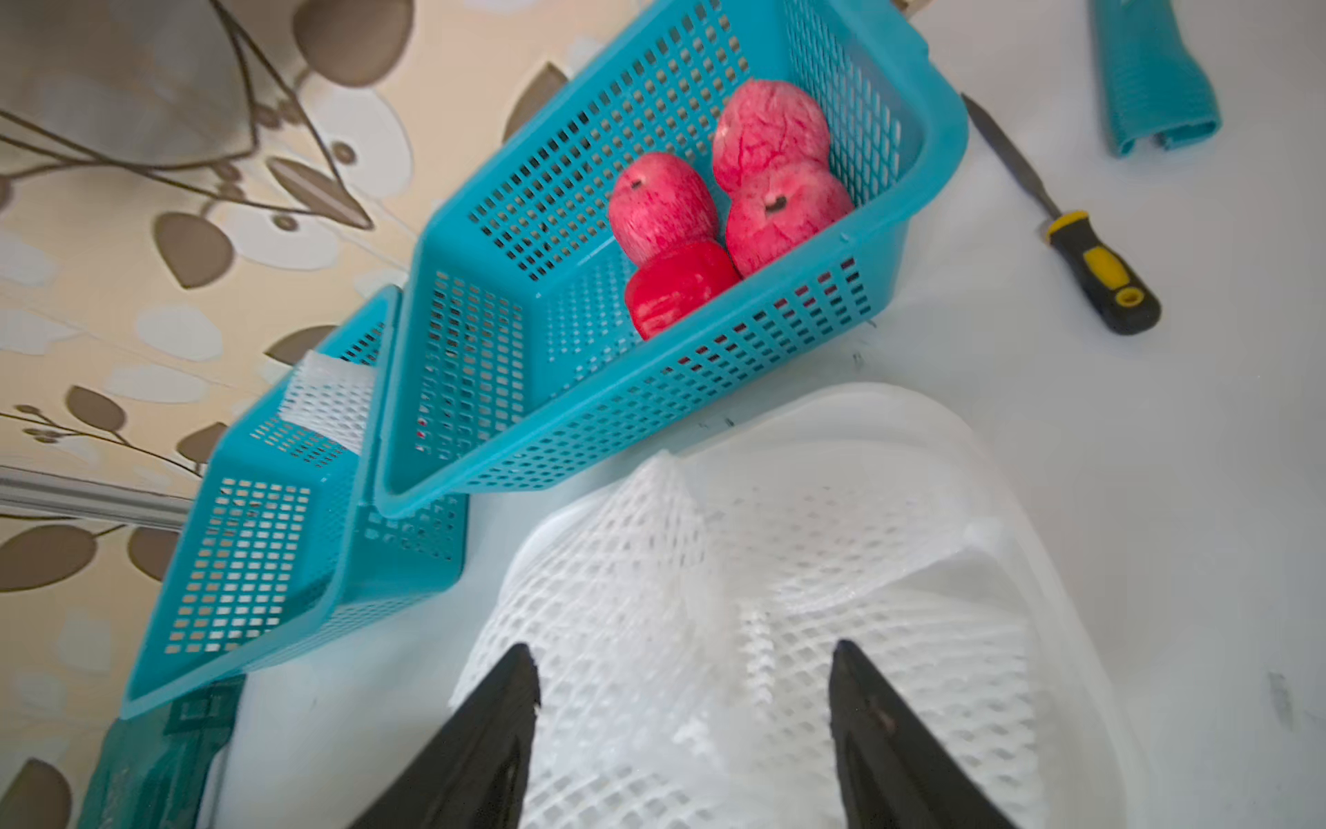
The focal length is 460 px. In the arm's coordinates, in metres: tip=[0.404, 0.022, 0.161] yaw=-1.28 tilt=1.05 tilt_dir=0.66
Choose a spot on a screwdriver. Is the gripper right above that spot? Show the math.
Screwdriver: pixel (1076, 240)
Spot straight below the gripper: (853, 671)
Offset right in the picture ≈ 0.129 m
Offset up in the picture ≈ 0.162 m
Picture right, in the arm's axes = (cos(yaw), sin(yaw)) = (cos(-1.28), sin(-1.28)) = (0.287, -0.958)
Picture up, in the arm's axes = (-sin(yaw), cos(yaw)) = (0.958, 0.287)
Move = offset right × picture right + offset up × picture up = 0.129 × (0.287, -0.958) + 0.162 × (0.958, 0.287) = (0.192, -0.077) m
New position = tip + move = (0.404, 0.022) + (0.192, -0.077) = (0.596, -0.055) m
Length of the move = √(0.192² + (-0.077)²) = 0.207 m
Lined up (within 0.02 m)? 0.207 ≥ 0.02, so no
